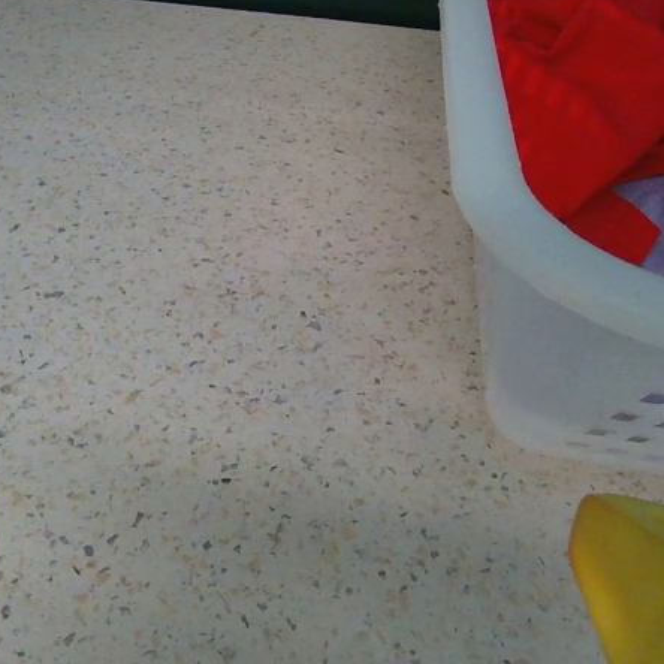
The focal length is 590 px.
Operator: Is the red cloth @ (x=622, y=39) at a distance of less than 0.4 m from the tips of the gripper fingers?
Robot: Yes
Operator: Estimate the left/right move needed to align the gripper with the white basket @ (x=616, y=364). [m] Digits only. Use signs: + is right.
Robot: 0.074
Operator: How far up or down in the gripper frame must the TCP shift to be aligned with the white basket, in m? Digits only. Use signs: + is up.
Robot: 0.006
